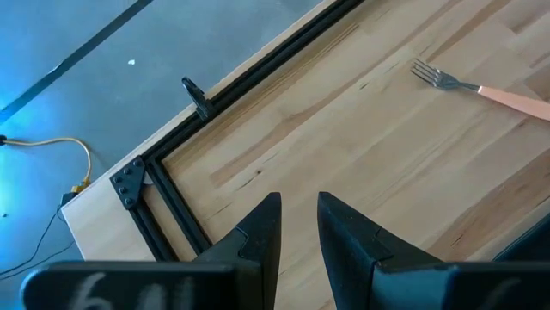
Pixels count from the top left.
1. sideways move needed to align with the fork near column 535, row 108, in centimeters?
32.1 cm right
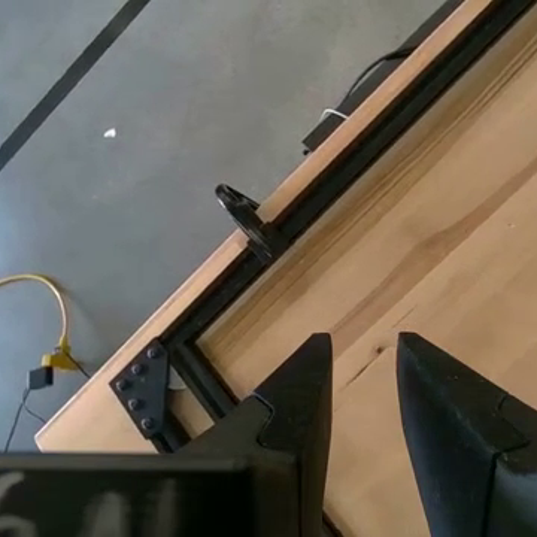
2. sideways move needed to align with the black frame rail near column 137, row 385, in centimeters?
16.9 cm left
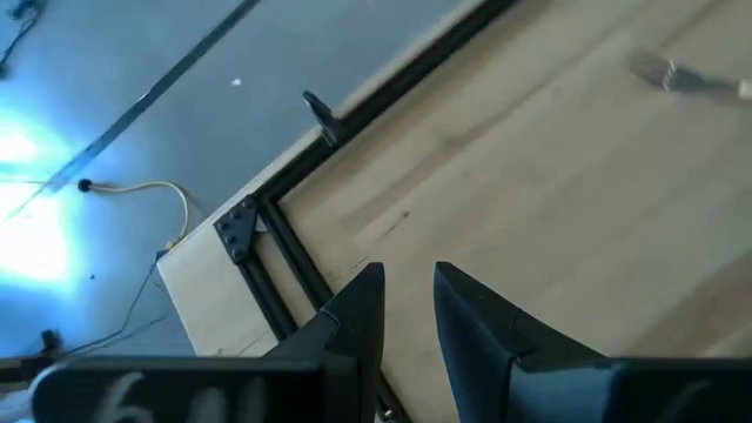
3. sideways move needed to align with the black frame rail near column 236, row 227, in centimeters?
17.9 cm left
